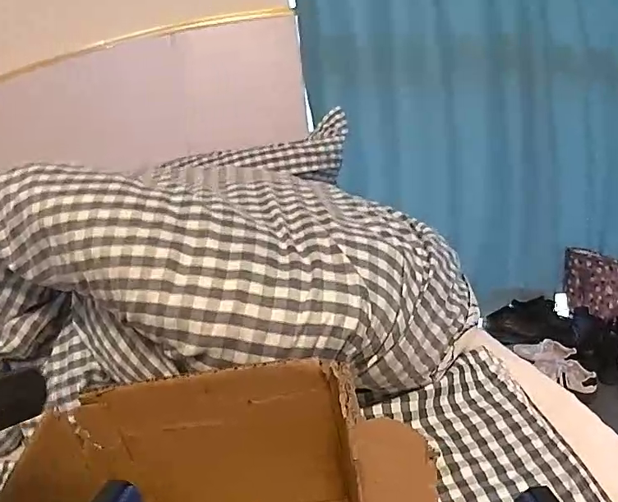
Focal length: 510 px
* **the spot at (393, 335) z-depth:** 17 inches
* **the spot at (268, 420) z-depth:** 15 inches
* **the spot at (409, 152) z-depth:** 61 inches
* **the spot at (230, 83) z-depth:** 53 inches
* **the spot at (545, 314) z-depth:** 67 inches
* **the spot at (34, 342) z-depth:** 21 inches
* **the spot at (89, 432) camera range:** 15 inches
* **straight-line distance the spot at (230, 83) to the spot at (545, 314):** 52 inches
